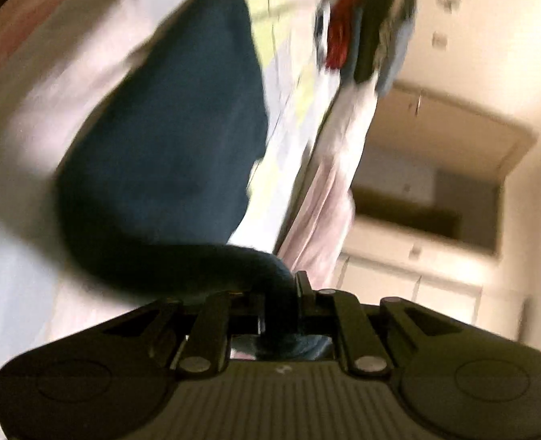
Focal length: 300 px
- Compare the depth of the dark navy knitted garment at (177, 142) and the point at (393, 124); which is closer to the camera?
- the dark navy knitted garment at (177, 142)
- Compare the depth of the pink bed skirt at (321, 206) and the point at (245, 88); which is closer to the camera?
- the point at (245, 88)
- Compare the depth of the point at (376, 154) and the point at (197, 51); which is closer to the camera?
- the point at (197, 51)
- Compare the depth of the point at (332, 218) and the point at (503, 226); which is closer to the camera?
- the point at (332, 218)
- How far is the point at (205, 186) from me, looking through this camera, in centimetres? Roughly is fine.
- approx. 29 cm
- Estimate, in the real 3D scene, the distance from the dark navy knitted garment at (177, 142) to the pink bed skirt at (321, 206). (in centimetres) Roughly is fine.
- approx. 69 cm
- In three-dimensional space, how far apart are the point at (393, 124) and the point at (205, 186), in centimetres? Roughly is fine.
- approx. 249 cm
